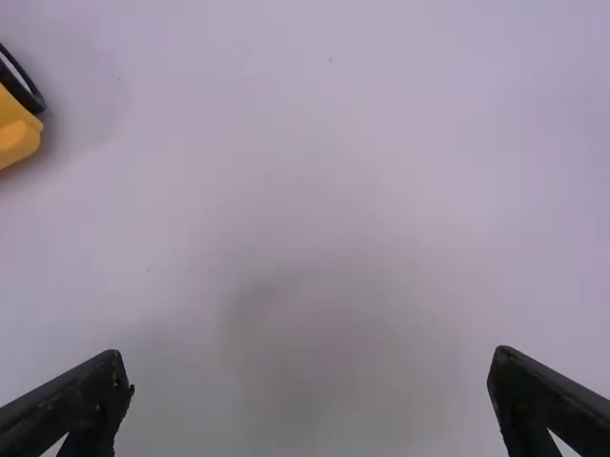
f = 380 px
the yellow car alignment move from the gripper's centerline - Left by 8.4cm; up by 6.0cm
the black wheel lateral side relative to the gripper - Left
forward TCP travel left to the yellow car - 4.4cm
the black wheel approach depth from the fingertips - 4.5cm
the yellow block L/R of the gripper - Left
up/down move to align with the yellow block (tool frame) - Up by 5.4cm
